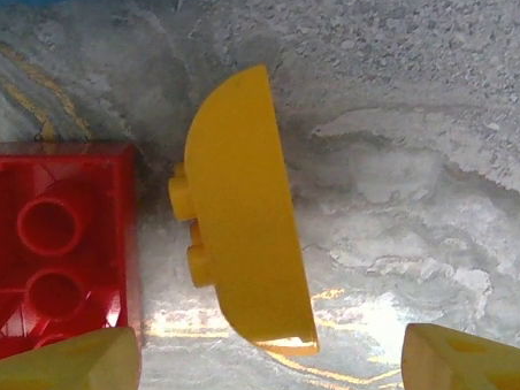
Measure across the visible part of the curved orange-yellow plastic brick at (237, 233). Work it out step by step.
Real span ≈ 5.4 cm
Opposite edges: (211, 95), (259, 345)
Apparent span = √((259 − 211)² + (345 − 95)²) = 255 px
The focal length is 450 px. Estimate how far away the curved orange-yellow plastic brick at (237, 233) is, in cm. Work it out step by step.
Distance from the camera = focal length × real span / apparent span = 450 × 5.4 / 255 = 9.5 cm
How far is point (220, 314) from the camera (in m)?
0.13
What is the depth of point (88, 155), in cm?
9.7
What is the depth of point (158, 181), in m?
0.12
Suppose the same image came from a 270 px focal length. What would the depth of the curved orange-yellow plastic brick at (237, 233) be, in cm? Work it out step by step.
Distance from the camera = focal length × real span / apparent span = 270 × 5.4 / 255 = 5.7 cm
